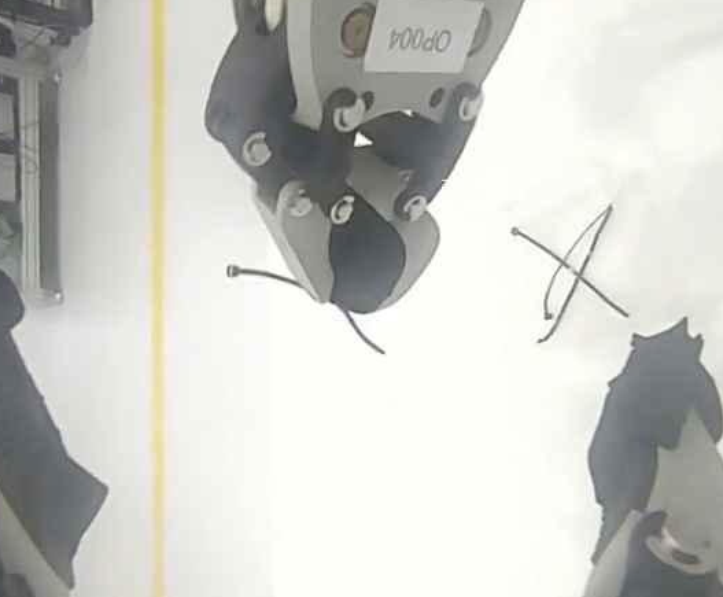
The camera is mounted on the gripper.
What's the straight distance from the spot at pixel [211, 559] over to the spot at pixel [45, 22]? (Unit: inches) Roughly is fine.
around 98 in
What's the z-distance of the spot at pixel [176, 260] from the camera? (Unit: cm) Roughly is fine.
around 222 cm
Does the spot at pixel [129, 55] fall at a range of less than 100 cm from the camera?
no
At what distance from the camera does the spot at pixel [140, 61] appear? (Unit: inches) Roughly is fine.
around 95 in
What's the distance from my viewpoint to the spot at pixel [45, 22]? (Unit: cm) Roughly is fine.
around 277 cm
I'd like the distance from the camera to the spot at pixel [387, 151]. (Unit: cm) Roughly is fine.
around 19 cm
